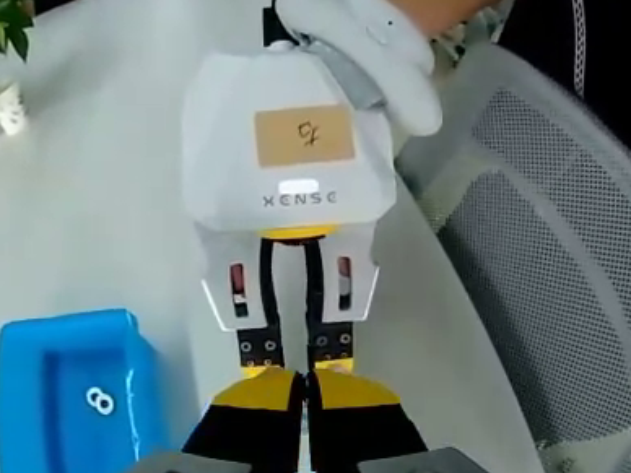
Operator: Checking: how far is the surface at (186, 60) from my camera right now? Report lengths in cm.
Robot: 48.4 centimetres.
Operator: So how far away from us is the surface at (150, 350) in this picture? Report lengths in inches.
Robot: 8.4 inches.
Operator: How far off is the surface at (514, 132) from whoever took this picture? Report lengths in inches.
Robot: 9.9 inches.
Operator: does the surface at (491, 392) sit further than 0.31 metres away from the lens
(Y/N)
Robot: N.
